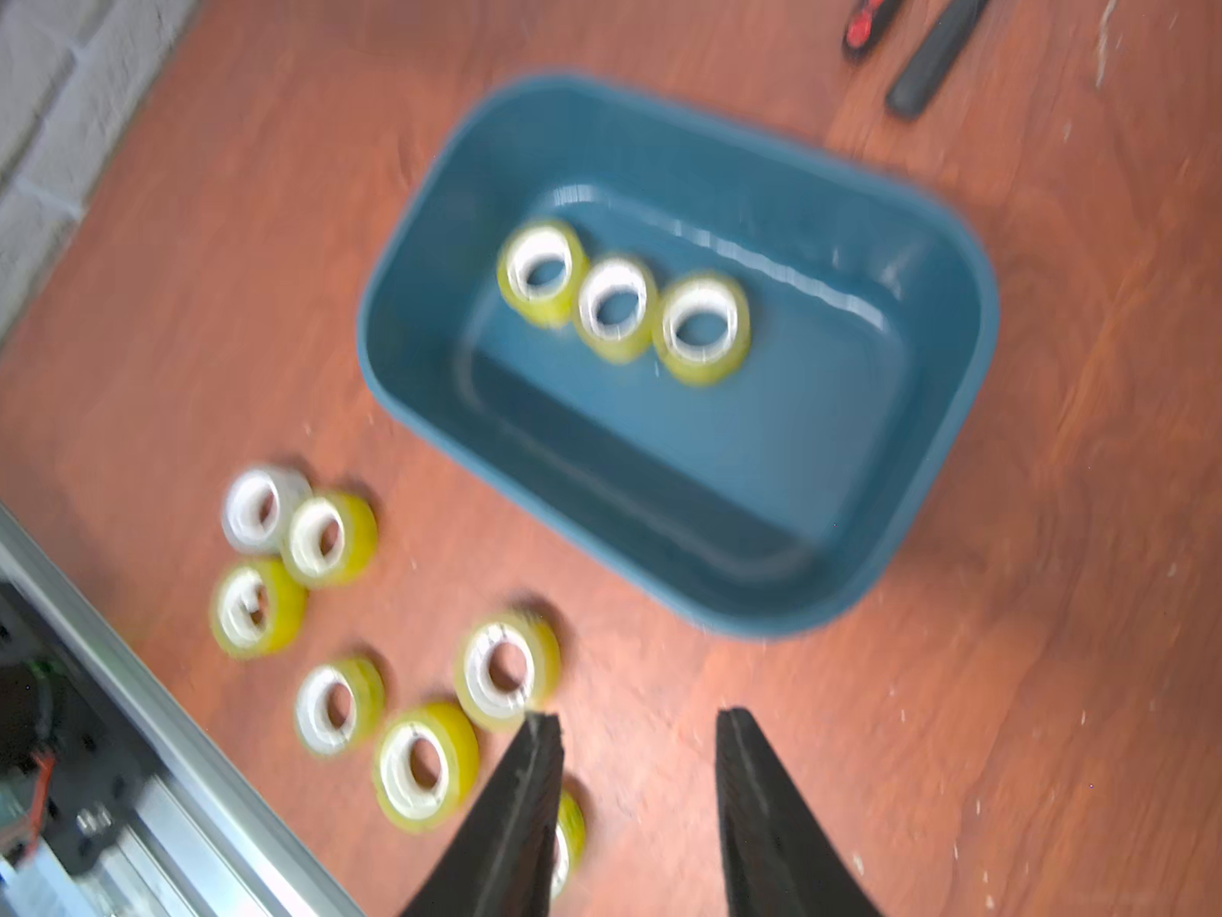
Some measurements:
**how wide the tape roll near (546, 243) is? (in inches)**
roughly 1.9 in

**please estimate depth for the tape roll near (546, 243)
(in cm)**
roughly 27.6 cm

